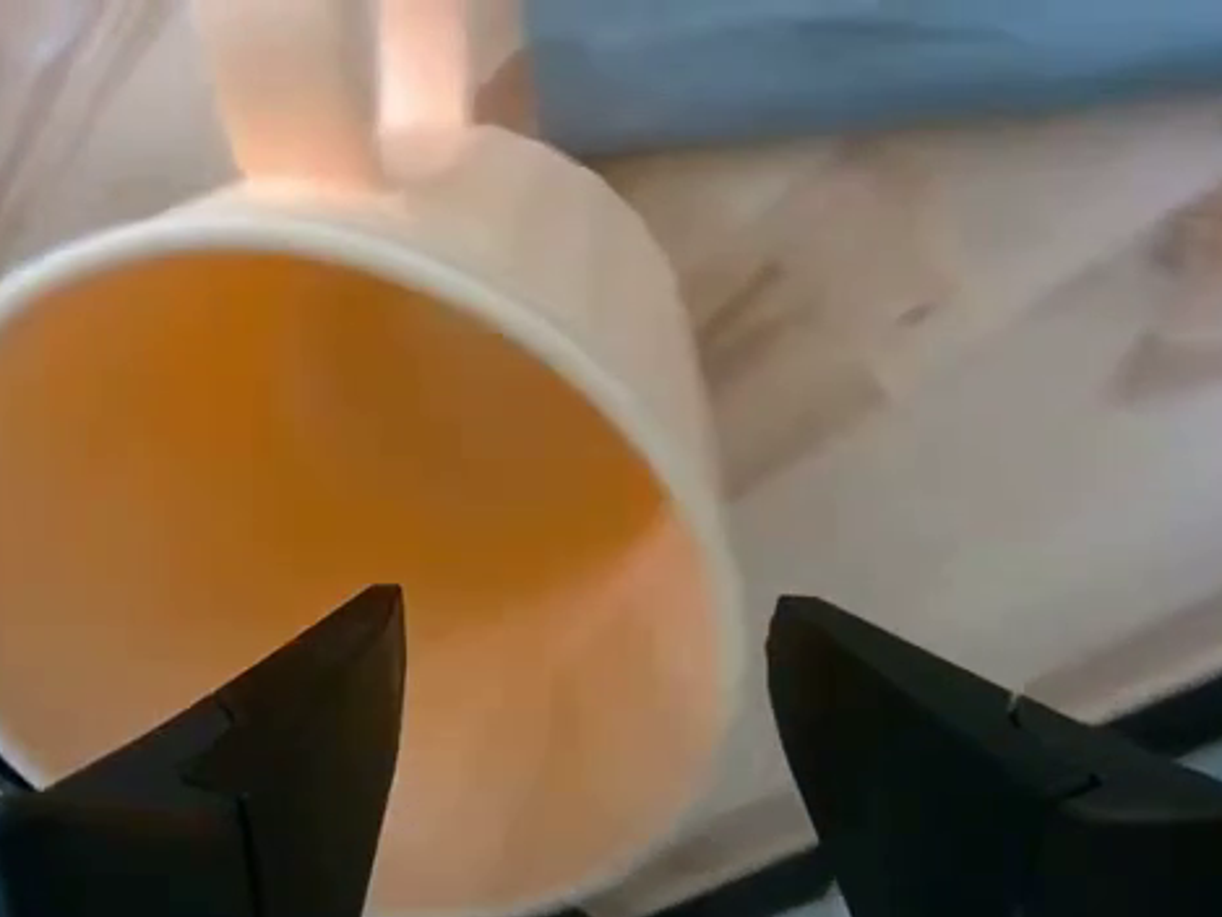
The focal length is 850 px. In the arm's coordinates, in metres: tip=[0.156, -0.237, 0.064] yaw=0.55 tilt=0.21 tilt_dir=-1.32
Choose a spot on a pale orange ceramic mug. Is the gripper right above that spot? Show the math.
Pale orange ceramic mug: pixel (321, 496)
Spot straight below the gripper: (582, 350)
Offset right in the picture: about -0.055 m
Offset up in the picture: about -0.025 m
Picture right, in the arm's axes = (cos(yaw), sin(yaw)) = (cos(0.55), sin(0.55)) = (0.853, 0.523)
Picture up, in the arm's axes = (-sin(yaw), cos(yaw)) = (-0.523, 0.853)
Move = offset right * picture right + offset up * picture up = -0.055 * (0.853, 0.523) + (-0.025) * (-0.523, 0.853) = (-0.034, -0.050) m
Goal = tip + move = (0.156, -0.237) + (-0.034, -0.050) = (0.122, -0.287) m
Length of the move = sqrt((-0.034)^2 + (-0.050)^2) = 0.060 m
Lined up (within 0.02 m)? 0.060 >= 0.02, so no
